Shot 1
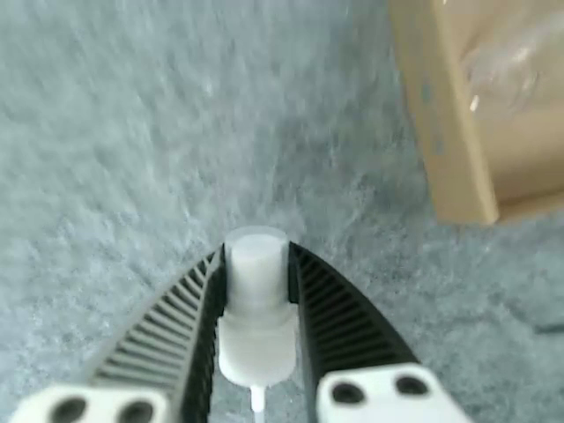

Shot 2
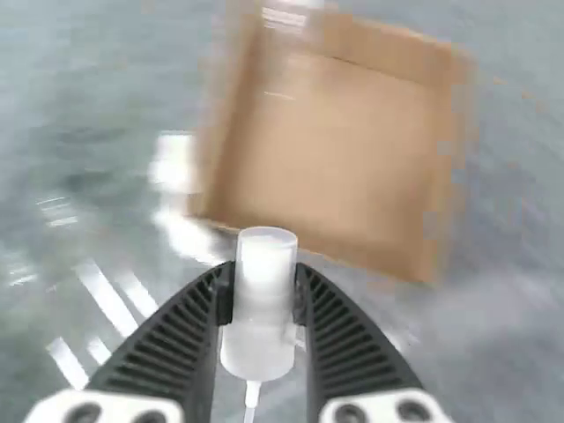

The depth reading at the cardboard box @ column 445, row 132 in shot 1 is 16.5 cm.
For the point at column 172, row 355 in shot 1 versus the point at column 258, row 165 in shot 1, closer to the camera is the point at column 172, row 355 in shot 1.
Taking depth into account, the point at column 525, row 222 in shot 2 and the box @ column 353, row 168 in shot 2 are 13.4 cm apart.
